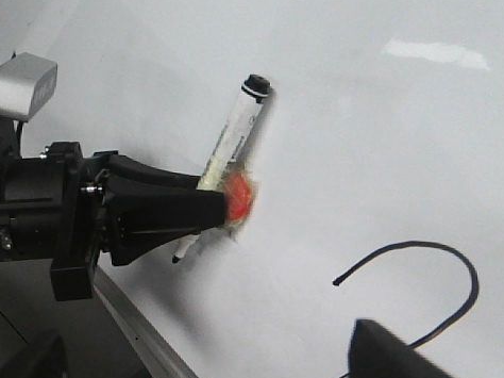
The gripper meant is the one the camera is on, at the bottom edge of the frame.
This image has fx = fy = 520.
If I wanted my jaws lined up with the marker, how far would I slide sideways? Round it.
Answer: 3 cm right
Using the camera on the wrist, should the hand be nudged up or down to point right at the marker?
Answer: up
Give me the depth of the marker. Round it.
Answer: about 28 cm
